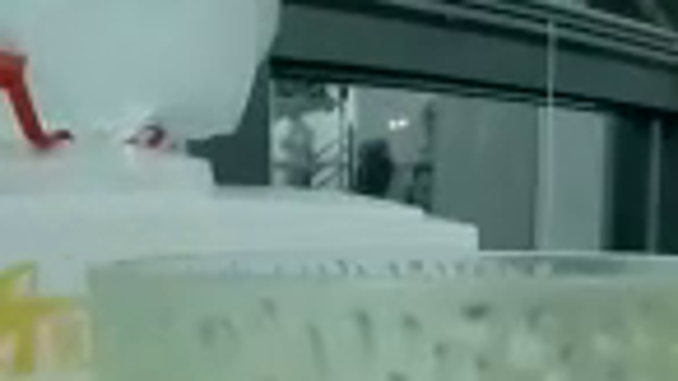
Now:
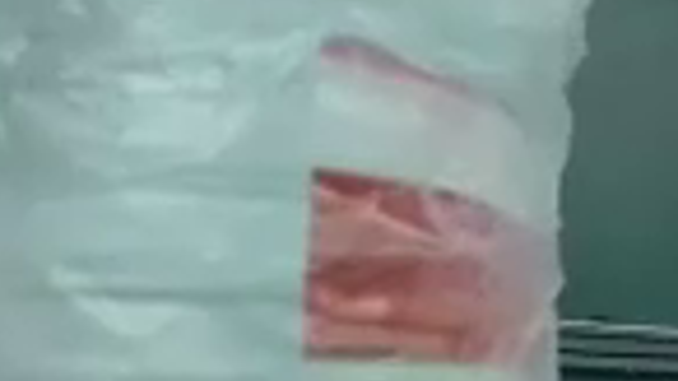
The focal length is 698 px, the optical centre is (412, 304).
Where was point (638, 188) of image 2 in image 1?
out of view
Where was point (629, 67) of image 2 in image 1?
out of view
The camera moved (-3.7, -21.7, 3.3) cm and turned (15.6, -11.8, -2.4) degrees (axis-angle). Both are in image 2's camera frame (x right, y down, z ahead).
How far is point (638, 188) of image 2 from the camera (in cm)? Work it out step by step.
Same point in image 1: out of view, so can't triangulate
Depth ≈ 112.9 cm
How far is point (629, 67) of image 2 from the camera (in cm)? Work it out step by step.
Same point in image 1: out of view, so can't triangulate
Depth ≈ 112.2 cm
